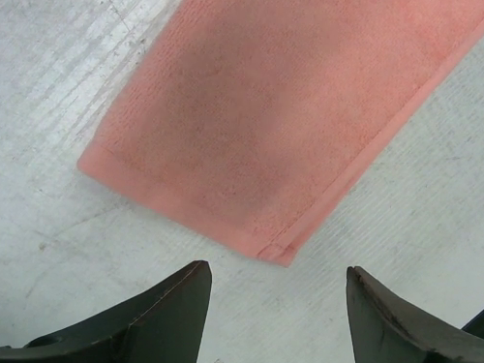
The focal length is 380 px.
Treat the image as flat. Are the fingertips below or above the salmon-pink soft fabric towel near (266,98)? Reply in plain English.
The fingertips appear below the salmon-pink soft fabric towel near (266,98) in the image.
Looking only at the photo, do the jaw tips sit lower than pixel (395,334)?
No.
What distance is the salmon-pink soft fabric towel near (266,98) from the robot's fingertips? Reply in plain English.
Straight-line range from the fingertips to the salmon-pink soft fabric towel near (266,98): 94mm.
